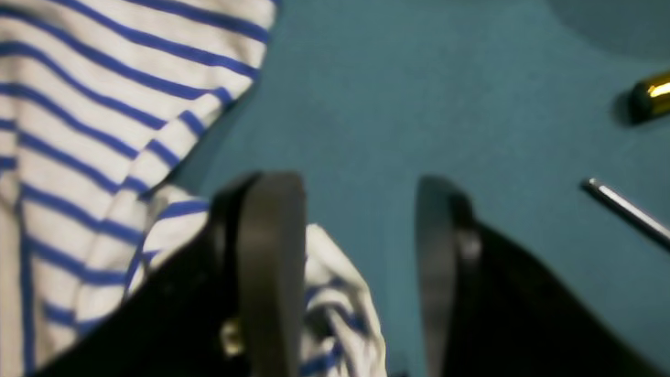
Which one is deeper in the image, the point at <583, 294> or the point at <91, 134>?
the point at <91, 134>
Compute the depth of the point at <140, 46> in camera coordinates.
Roughly 231 mm.
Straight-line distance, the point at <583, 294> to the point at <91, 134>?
Close to 217 mm.
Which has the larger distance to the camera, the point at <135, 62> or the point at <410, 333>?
That's the point at <135, 62>.
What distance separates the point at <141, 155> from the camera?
That's 223 mm.
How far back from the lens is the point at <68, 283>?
Estimated at 203 mm.
